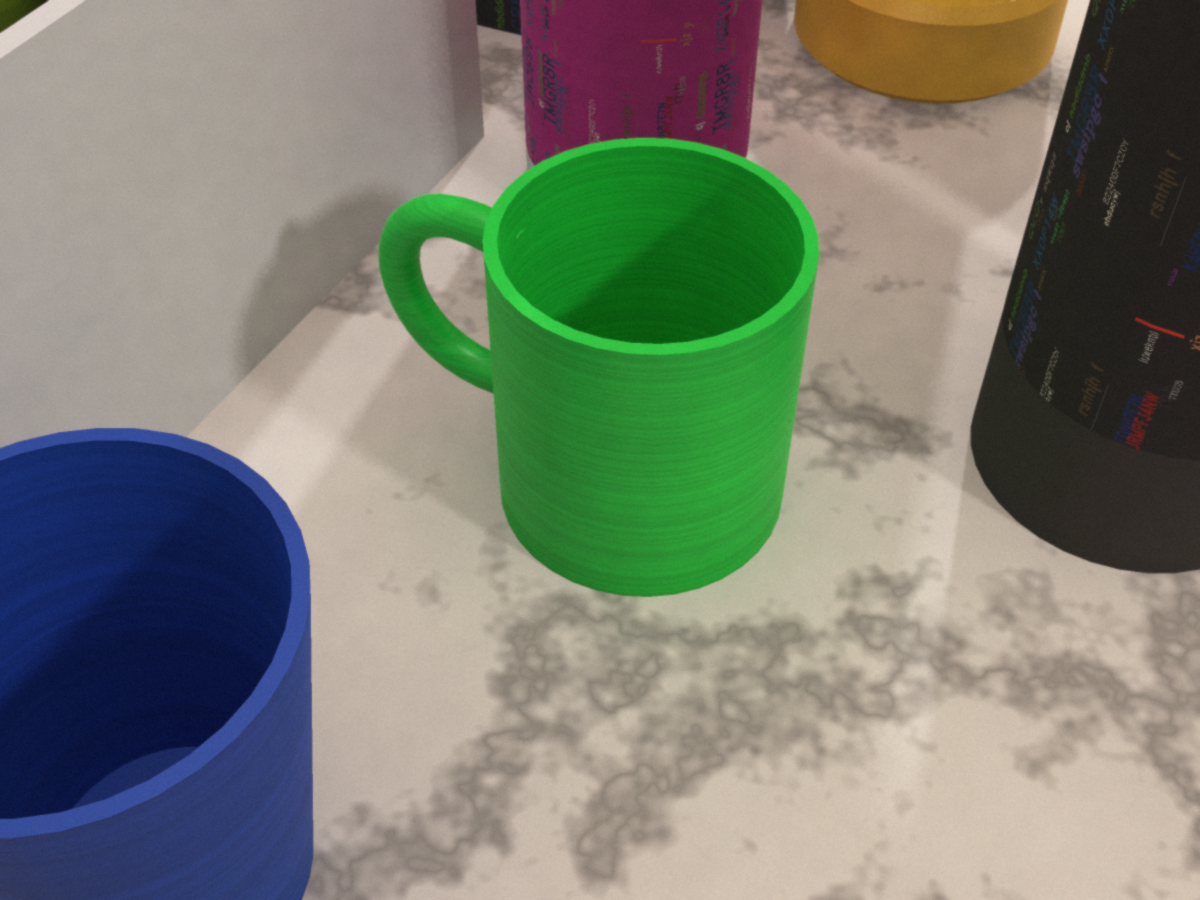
Verify: the point at (x=658, y=338) has smaller depth from the camera than the point at (x=1137, y=752). Yes or no? No.
Verify: the point at (x=547, y=42) has smaller depth from the camera than the mug at (x=621, y=418). Yes or no? No.
Verify: the point at (x=772, y=183) has smaller depth from the camera than the point at (x=247, y=348). Yes or no? Yes.
distance camera the point at (x=518, y=263) About 326 millimeters.
What's the range from the camera to the point at (x=285, y=107)? About 358 millimeters.
How far apart are the point at (x=518, y=263) and the mug at (x=621, y=418) in real space, point to point? About 53 millimeters.
